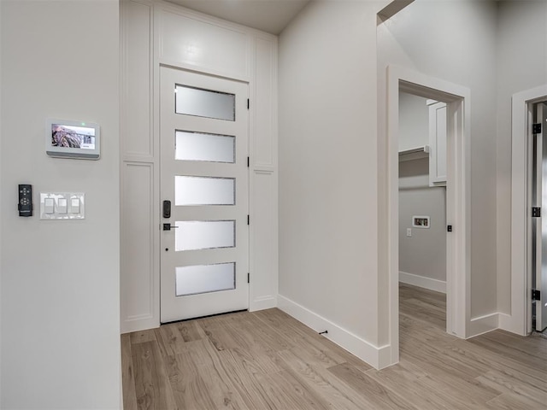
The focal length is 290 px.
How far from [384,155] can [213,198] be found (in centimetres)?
176

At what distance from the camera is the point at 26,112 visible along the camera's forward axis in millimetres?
1175

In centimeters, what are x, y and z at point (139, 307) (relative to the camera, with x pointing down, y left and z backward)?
(96, 124, -265)

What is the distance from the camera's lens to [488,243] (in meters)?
2.69

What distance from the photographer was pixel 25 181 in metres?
1.17

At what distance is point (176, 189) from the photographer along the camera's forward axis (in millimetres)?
2857

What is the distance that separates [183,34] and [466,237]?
326 cm

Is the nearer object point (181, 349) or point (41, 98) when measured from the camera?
point (41, 98)

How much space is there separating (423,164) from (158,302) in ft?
12.5

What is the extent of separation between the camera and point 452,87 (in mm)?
2412

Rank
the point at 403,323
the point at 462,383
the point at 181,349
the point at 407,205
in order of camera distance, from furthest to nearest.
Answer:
the point at 407,205 → the point at 403,323 → the point at 181,349 → the point at 462,383

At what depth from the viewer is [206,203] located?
118 inches

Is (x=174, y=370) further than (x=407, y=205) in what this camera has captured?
No

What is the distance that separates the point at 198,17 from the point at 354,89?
1842 mm

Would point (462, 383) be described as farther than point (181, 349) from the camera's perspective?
No

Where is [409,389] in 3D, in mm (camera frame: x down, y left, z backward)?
(1153, -849, -1779)

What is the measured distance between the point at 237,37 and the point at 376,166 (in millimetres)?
2202

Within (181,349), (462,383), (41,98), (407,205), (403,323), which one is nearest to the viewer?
(41,98)

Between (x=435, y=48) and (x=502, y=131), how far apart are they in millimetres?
1085

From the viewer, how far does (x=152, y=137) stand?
8.89ft

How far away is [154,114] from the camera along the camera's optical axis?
8.93ft

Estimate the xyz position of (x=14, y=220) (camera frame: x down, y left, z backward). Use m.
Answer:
(0.06, 1.06, -1.17)

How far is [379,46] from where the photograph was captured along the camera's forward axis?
2.02 m
